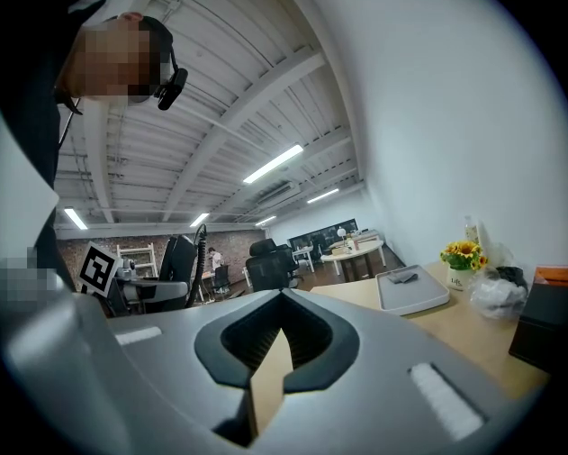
- the spot at column 293, row 222 ↔ the spot at column 318, row 200 distance (m): 1.22
- the spot at column 219, row 224 ↔ the spot at column 287, row 232 distance (m): 2.53
- the spot at column 388, row 288 ↔ the spot at column 223, row 210 distance (m): 4.63
- closer to camera (the spot at column 287, row 232 vs the spot at column 388, row 288): spot at column 388, row 288
- depth margin the spot at column 223, row 210 over the spot at column 383, row 168 (m): 2.70
- the spot at column 219, row 224 depth estimate (m): 4.71
- sensor-to-spot at column 293, row 222 distance (m): 4.90
- the spot at column 318, row 200 depth (from camera) (m): 4.73
